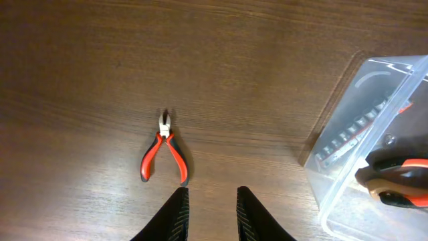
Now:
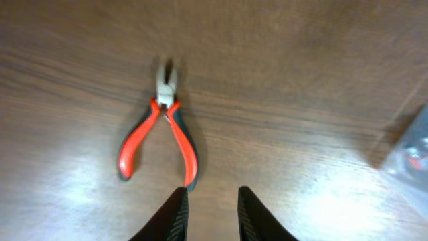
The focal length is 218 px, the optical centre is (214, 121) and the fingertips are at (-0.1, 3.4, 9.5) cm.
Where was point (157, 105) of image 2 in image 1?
[160, 136]
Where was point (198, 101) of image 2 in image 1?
[184, 132]
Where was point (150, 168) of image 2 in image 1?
[159, 173]
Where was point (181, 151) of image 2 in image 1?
[177, 162]
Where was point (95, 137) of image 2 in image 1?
[126, 156]
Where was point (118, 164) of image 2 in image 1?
[140, 171]
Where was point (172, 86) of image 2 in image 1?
[168, 125]
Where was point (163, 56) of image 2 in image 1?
[162, 108]
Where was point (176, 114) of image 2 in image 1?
[172, 140]
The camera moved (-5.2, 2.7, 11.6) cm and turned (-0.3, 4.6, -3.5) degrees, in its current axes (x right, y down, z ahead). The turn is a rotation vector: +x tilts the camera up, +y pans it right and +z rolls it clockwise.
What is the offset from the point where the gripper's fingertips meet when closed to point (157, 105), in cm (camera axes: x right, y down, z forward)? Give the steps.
Match in image 1: (160, 136)
Lens distortion: small
Without the rotation = (160, 136) rotated by (0.3, -4.6, 3.5) degrees = (140, 131)
Shift in y = 131 - 105 = 26 px
Pixels from centre = 131 - 121 = 10 px
Depth = (focal length * move down - pixels from centre * move ahead) / shift = (218 * 2.7 - 10 * 11.6) / 26 = (588.6 - 116) / 26 = 472.6 / 26 = 18.2 cm
Right of the camera = (x - centre x) * depth / focal length = (157 - 214) * 18.2 / 218 = -4.8 cm
Down from the camera = (y - centre y) * depth / focal length = (105 - 121) * 18.2 / 218 = -1.3 cm
From the fingertips = (right, down, depth) - fingertips = (-4.8, -1.3, 18.2) - (-0.1, 3.4, 9.5) = (-4.7, -4.7, 8.7) cm
Between the fingers? no
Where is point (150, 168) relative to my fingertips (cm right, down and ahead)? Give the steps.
Match in image 1: (159, 173)
Lens distortion: small, but the shift is too small to rely on once the turn is undone
Estimated depth ≈ 20.1 cm
Right of the camera = (x - centre x) * depth / focal length = (150 - 214) * 20.1 / 218 = -5.9 cm
Down from the camera = (y - centre y) * depth / focal length = (168 - 121) * 20.1 / 218 = 4.3 cm
From the fingertips = (right, down, depth) - fingertips = (-5.9, 4.3, 20.1) - (-0.1, 3.4, 9.5) = (-5.8, 0.9, 10.6) cm
Between the fingers? no
